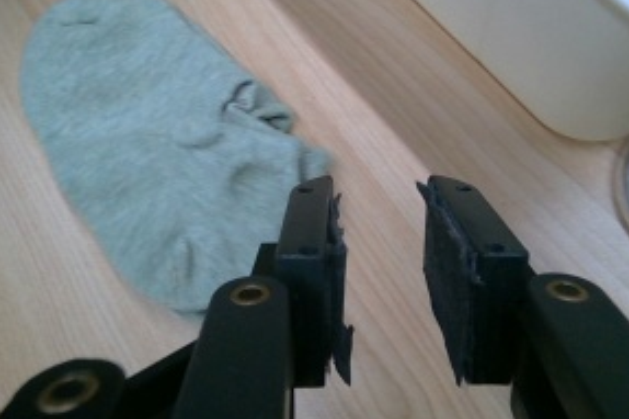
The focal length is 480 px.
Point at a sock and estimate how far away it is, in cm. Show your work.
Location: (150, 139)
Edge pixels: (80, 216), (227, 52)
Span in pixels = √((227 - 80)² + (216 - 52)²) = 220 px
Actual span ≈ 8.8 cm
Depth = focal length × actual span / span in pixels = 480 × 8.8 / 220 = 19.2 cm
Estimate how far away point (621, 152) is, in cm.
17.0
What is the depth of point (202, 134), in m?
0.191
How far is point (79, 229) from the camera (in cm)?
18.6
